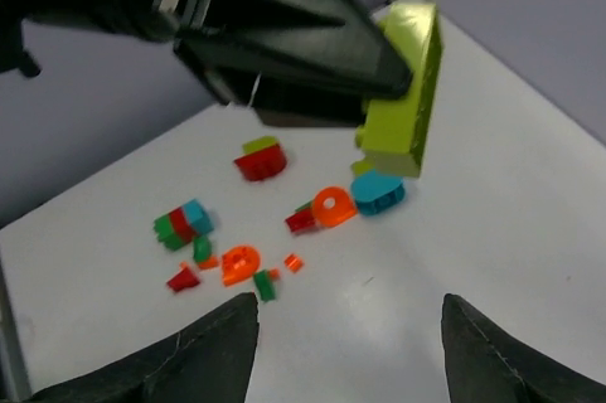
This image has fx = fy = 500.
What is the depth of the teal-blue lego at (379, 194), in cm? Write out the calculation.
Actual size ~ 4.8 cm
Opposite edges: (368, 171), (387, 208)
Size in pixels = sqrt((387 - 368)**2 + (208 - 171)**2) = 42 px
Distance = focal length * actual size / size in pixels = 500 * 4.8 / 42 = 57.1 cm
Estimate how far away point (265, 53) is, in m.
0.190
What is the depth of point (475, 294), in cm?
51.4
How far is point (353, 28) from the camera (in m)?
0.192
